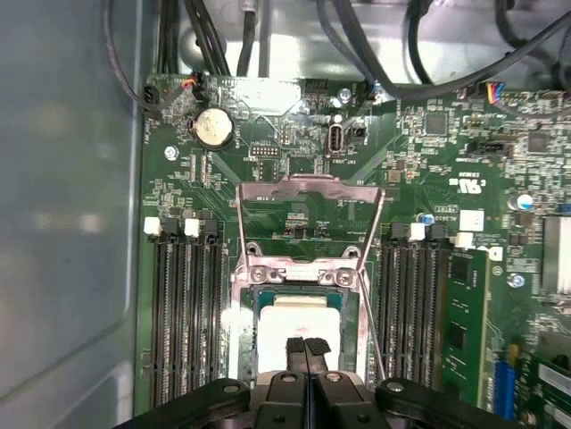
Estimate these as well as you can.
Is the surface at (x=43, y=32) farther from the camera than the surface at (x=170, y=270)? no
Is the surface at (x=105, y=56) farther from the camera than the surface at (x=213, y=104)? no
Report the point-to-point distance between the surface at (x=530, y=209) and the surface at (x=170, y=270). 20.3 cm
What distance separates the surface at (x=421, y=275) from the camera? 19.3 cm
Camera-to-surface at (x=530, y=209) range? 19.7 cm
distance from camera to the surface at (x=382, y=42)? 21.0 cm
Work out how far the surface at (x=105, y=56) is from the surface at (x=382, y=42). 15.2 cm
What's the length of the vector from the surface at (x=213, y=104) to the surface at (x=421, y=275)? 14.9 cm
